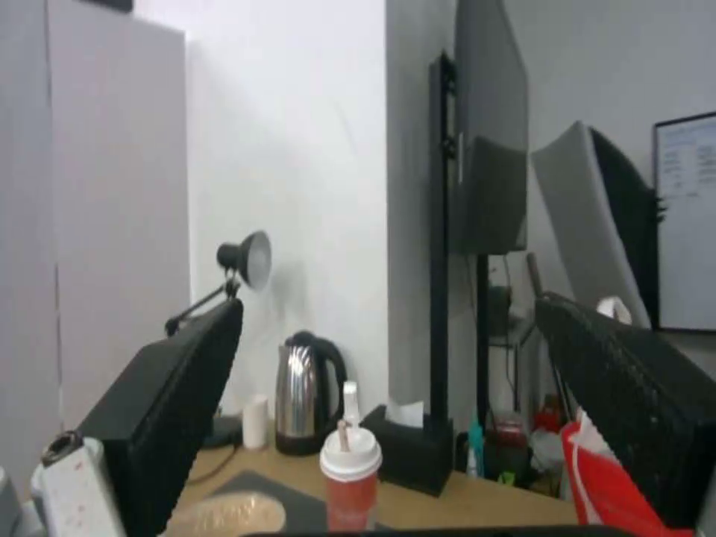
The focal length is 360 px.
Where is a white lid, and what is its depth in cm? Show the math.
Pixel: (347, 467)
Endpoints: (320, 462), (379, 446)
Apparent span = √((379 - 320)² + (462 - 446)²) = 61 px
Actual span ≈ 8.6 cm
Depth = focal length × actual span / apparent span = 360 × 8.6 / 61 = 50.8 cm
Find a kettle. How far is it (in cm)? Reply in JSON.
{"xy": [304, 418], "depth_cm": 95.4}
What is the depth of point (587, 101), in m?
2.683
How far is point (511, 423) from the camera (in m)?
1.341
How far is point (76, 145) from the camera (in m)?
1.177
